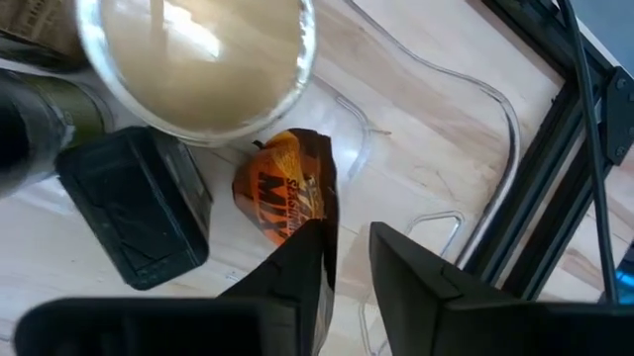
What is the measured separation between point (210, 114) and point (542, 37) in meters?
0.27

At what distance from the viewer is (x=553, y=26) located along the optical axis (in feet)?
0.77

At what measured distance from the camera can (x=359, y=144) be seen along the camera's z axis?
22.9 centimetres

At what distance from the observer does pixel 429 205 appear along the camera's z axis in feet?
0.84

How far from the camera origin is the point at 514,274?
293 millimetres

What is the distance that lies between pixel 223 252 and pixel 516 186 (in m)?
0.24

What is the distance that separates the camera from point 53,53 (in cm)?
13.6

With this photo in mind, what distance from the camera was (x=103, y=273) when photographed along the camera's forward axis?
19.5 centimetres

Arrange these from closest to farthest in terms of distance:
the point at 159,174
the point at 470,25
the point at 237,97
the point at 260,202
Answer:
the point at 237,97, the point at 159,174, the point at 260,202, the point at 470,25

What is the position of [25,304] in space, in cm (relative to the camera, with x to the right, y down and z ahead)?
(-17.0, 7.2, 18.6)

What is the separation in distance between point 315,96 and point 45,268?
0.19m

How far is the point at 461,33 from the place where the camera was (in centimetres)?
23.5

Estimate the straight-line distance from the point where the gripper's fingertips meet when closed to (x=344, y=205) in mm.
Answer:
126

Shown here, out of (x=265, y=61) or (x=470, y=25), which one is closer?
(x=265, y=61)

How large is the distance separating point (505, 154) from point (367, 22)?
0.16 meters

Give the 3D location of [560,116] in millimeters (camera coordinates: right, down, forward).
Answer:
(204, -53, 268)

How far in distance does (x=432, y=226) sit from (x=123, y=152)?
8.95 inches

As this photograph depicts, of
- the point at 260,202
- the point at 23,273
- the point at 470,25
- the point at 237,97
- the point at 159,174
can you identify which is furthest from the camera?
the point at 470,25

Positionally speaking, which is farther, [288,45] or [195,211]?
[195,211]

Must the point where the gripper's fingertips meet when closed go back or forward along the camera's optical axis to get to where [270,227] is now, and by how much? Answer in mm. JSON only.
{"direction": "forward", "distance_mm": 30}

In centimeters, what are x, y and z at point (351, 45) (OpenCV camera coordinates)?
(2.2, -8.9, 21.3)

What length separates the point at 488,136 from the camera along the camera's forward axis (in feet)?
0.86

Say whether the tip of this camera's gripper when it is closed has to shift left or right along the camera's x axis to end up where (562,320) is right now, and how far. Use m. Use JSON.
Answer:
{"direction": "right", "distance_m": 0.016}

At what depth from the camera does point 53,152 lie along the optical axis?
11.2 cm

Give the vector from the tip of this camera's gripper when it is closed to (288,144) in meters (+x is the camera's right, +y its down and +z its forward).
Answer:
(-0.022, -0.032, 0.020)

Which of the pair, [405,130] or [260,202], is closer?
[260,202]

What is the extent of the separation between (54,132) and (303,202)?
0.09 m
